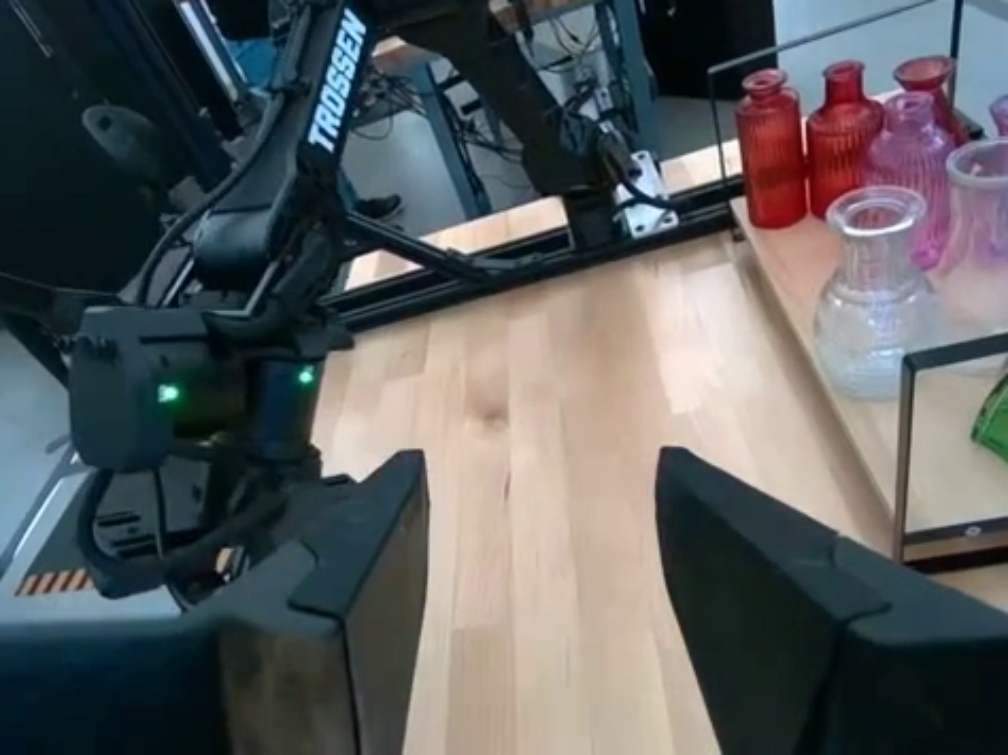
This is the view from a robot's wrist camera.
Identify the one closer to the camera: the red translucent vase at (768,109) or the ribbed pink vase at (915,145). the ribbed pink vase
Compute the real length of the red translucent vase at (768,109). 13.4 centimetres
